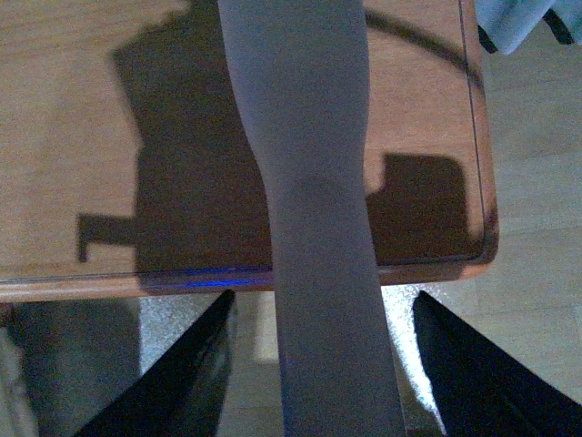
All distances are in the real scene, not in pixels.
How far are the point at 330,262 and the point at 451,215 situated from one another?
7.8 centimetres

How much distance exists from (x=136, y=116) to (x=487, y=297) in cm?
60.3

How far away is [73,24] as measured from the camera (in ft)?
0.544

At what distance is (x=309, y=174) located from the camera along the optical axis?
88 millimetres

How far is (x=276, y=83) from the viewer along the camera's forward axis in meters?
0.092

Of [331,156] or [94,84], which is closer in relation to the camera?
[331,156]

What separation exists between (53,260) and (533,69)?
29.08 inches

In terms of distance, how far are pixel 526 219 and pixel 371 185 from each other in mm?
573

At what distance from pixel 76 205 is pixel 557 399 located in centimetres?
17.6

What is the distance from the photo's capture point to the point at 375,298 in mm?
83

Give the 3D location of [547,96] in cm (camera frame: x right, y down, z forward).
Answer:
(43.1, -21.1, 60.2)

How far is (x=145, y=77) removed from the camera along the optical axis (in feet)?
0.525

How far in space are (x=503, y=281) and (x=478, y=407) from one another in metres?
0.603

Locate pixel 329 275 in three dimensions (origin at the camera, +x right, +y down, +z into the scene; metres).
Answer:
(0.009, 0.012, 0.081)

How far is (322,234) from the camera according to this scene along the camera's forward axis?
0.273 ft

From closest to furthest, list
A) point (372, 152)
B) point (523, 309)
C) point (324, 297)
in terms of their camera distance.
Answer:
point (324, 297), point (372, 152), point (523, 309)

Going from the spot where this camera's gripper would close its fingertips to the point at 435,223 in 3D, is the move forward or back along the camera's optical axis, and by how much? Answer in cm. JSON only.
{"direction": "forward", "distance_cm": 3.8}

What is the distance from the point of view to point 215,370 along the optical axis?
0.084m

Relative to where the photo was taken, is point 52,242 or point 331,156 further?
point 52,242

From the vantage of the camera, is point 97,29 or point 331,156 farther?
point 97,29

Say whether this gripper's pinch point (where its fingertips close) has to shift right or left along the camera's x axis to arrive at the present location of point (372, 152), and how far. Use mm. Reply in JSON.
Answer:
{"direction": "right", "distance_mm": 24}

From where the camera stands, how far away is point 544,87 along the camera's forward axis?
0.604 meters

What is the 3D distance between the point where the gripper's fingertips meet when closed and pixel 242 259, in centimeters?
5.4

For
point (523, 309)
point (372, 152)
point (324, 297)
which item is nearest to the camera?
point (324, 297)

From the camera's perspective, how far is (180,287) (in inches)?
5.91

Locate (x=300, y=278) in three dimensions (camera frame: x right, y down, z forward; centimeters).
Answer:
(0.2, 1.2, 8.2)

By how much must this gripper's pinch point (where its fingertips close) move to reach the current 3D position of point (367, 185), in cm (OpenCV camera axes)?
(2.2, -3.7, 4.3)
